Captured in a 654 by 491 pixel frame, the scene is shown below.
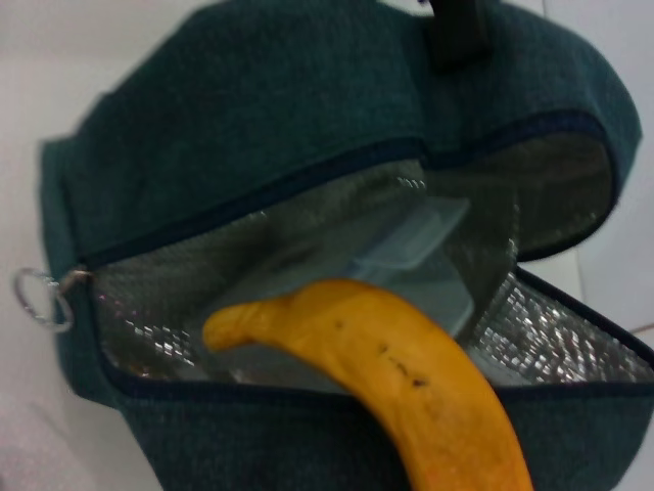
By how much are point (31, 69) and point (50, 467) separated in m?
0.226

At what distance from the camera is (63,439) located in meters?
0.282

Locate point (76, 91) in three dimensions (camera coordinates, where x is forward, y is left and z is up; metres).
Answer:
(0.372, 0.154, 0.093)

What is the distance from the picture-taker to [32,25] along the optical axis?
1.235ft

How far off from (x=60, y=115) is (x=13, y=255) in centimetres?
9.1

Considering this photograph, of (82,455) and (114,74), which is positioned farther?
(114,74)

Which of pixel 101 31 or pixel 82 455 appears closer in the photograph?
pixel 82 455

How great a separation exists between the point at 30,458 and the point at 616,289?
16.66 inches

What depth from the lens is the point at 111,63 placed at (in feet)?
1.284

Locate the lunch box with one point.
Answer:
(414,257)

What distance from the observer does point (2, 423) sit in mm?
274

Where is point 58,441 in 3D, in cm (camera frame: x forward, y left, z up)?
(28.1, 12.4, -8.7)

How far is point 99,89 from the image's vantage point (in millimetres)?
380

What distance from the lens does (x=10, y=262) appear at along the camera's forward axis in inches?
12.55

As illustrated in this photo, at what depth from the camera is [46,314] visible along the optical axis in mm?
303

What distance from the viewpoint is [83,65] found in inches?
15.02

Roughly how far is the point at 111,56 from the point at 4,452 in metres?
0.243
